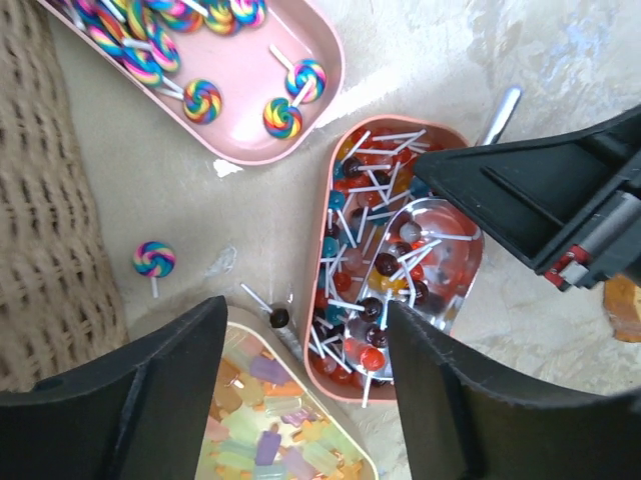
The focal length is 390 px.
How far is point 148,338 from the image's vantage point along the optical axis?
100mm

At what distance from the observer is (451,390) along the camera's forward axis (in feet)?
0.254

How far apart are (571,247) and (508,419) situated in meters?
0.145

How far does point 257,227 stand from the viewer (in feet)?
0.900

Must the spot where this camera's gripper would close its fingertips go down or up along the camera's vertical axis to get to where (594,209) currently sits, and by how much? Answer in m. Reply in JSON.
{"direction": "up", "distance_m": 0.039}

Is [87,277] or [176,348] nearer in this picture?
[176,348]

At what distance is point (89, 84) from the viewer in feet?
0.791

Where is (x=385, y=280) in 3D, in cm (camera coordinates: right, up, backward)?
(4.0, -2.6, -27.0)

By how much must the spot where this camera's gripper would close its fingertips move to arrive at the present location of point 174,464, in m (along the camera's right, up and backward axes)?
(-0.030, -0.031, 0.052)

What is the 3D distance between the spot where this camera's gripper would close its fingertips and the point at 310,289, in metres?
0.105

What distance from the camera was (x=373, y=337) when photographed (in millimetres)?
277

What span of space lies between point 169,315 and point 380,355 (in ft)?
0.495

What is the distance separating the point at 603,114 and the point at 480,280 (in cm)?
16.6

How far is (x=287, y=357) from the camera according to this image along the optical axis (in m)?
0.265

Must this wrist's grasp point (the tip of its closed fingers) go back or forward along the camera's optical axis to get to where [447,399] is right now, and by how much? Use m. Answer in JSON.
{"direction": "back", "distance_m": 0.069}

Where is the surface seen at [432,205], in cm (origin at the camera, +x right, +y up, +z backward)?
(7.1, 2.6, -26.5)

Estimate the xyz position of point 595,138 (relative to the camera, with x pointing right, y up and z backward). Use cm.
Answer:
(11.8, 4.6, -16.9)

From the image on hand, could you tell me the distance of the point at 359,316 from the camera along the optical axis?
0.277m

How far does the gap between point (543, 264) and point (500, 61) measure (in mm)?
185

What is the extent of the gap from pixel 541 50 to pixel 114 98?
305mm

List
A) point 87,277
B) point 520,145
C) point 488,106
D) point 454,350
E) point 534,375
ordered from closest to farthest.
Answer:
point 454,350 → point 520,145 → point 87,277 → point 488,106 → point 534,375

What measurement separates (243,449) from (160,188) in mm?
199

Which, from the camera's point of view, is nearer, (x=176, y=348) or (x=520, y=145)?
(x=176, y=348)

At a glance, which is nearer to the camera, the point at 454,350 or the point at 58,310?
the point at 454,350

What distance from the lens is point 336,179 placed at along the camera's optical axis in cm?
26.3

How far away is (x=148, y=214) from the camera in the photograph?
0.260 m

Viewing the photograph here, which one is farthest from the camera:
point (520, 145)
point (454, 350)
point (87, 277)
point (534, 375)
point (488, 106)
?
point (534, 375)
